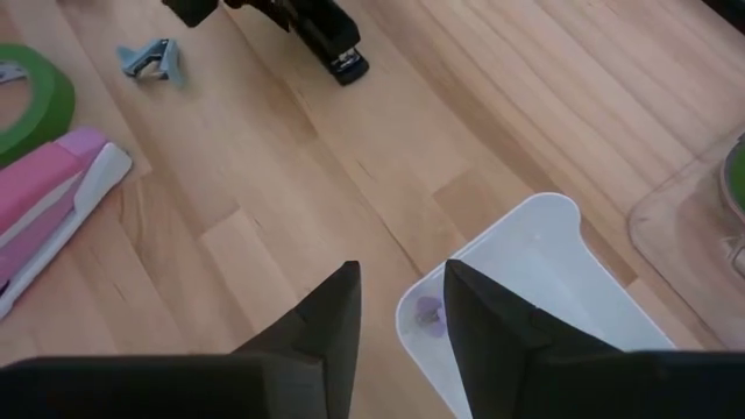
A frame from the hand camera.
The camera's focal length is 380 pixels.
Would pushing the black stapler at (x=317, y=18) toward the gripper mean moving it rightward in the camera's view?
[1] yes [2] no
1
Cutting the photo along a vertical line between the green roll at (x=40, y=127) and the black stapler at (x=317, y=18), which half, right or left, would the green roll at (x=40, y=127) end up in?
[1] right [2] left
2
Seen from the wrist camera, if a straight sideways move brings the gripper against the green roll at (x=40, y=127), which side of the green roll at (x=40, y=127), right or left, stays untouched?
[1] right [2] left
2
